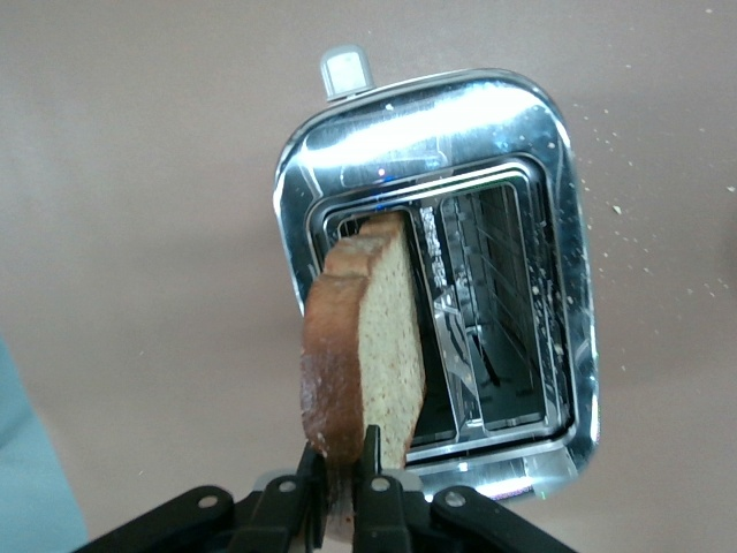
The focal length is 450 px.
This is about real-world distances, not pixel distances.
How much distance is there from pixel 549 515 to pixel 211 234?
0.467 meters

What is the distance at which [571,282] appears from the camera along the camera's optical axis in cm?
22.7

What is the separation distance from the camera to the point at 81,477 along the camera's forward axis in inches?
19.26

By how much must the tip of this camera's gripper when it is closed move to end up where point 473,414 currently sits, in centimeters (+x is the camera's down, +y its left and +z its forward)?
(1.3, -6.8, 8.9)

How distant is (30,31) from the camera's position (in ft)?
1.190

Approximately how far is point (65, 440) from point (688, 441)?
25.99 inches

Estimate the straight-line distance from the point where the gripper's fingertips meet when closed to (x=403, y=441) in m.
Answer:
0.038

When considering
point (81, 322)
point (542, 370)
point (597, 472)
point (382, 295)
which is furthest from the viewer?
point (597, 472)

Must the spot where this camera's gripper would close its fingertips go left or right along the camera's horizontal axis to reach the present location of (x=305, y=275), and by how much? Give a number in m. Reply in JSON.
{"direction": "left", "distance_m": 0.024}

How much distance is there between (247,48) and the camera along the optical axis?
0.364 m

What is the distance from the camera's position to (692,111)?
37.0 cm

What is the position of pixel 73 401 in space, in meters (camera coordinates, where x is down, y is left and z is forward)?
(0.125, 0.312, 0.462)

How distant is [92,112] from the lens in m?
0.380

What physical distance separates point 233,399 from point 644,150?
0.450m

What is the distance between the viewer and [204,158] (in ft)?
1.276

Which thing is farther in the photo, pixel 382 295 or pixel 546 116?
pixel 546 116

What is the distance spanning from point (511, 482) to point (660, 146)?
309 mm

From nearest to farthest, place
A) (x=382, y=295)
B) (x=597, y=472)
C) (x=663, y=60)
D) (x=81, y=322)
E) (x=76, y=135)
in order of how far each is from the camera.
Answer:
(x=382, y=295) → (x=663, y=60) → (x=76, y=135) → (x=81, y=322) → (x=597, y=472)

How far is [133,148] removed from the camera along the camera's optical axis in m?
0.388

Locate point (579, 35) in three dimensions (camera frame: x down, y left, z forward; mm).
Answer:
(-199, -167, 357)

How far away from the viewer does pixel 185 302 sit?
42.8cm

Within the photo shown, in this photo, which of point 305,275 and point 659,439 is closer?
point 305,275

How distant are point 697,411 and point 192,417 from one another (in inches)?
20.44

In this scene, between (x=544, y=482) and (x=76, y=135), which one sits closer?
(x=544, y=482)

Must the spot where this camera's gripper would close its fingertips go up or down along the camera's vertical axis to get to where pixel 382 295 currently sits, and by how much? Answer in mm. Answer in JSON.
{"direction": "up", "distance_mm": 57}

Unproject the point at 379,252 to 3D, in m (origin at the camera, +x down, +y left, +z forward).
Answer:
(-0.011, -0.003, 0.177)

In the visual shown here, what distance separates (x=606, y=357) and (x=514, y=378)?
224 millimetres
